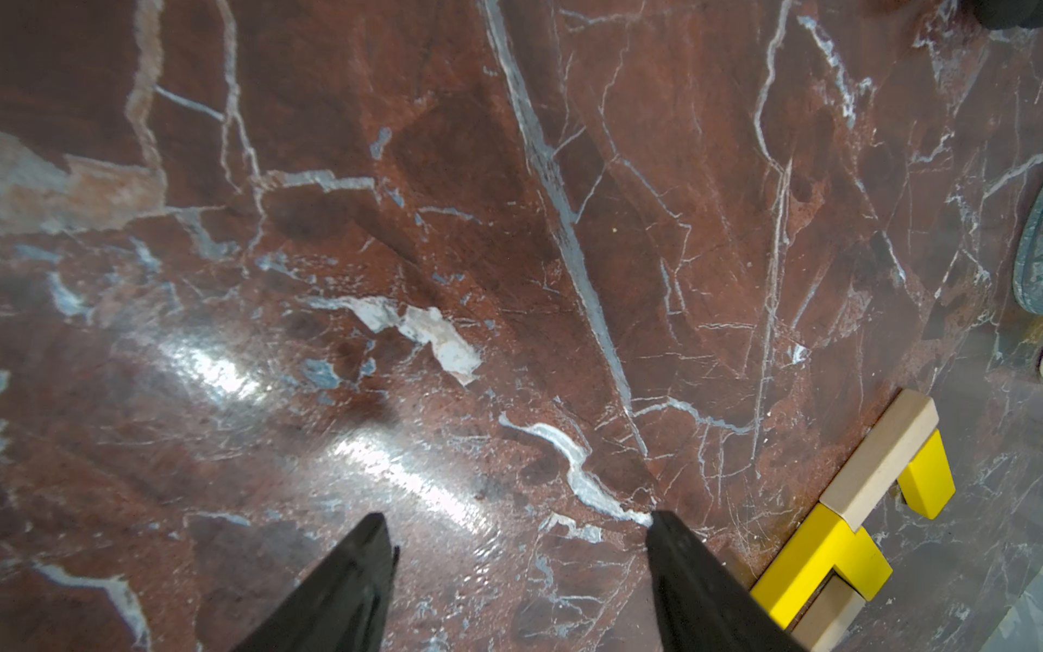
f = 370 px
Taking depth into account, the yellow block @ x=925, y=481 and the tan block @ x=903, y=428 are 0.066 metres apart.
The estimated length of the tan block @ x=903, y=428 is 0.089 metres.
